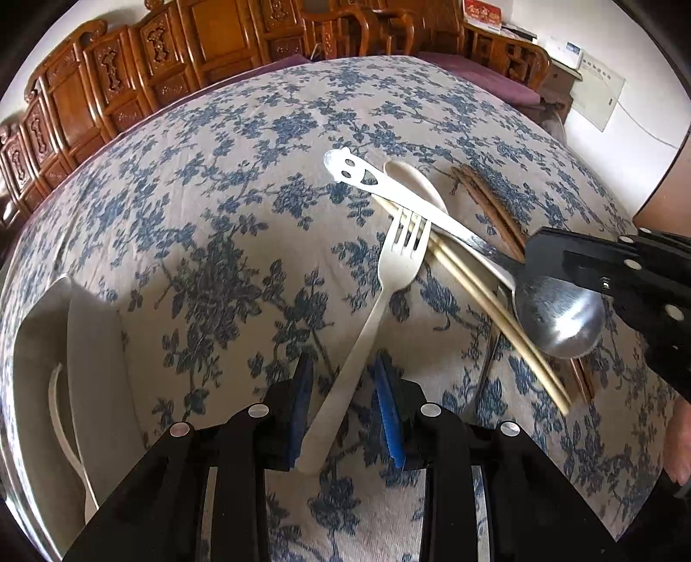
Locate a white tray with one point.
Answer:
(91, 337)

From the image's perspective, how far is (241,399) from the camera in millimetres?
123

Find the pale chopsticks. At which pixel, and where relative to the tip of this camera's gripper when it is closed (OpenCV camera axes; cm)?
(484, 302), offset (8.2, -3.0, 1.1)

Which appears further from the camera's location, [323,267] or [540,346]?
[323,267]

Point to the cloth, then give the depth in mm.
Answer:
(216,194), 194 mm

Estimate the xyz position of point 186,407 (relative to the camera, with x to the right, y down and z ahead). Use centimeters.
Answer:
(-8.9, 6.4, 12.0)

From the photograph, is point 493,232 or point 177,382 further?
point 493,232

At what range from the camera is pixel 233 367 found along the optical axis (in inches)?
5.16

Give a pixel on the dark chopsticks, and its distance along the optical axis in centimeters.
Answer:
(488,199), 18.0 centimeters

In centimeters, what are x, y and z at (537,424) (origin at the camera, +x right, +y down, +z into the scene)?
(10.9, 7.4, 10.8)

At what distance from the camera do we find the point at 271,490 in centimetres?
10.2

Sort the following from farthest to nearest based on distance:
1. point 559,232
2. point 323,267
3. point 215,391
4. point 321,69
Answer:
point 321,69 > point 323,267 > point 215,391 > point 559,232

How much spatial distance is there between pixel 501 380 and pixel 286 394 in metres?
0.11

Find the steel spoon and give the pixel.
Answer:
(557, 316)

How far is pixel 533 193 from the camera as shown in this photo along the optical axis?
7.40 inches

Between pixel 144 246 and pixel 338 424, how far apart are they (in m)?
0.20

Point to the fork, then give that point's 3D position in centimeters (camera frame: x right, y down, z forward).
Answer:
(385, 281), at (2.2, -0.7, 14.8)

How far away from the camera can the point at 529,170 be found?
8.07 inches

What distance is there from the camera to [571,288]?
78 mm

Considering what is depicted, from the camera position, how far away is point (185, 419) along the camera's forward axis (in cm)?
11.7

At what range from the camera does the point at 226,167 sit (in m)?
0.21

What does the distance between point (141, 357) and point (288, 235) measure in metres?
0.13

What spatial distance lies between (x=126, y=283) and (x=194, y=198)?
94 mm
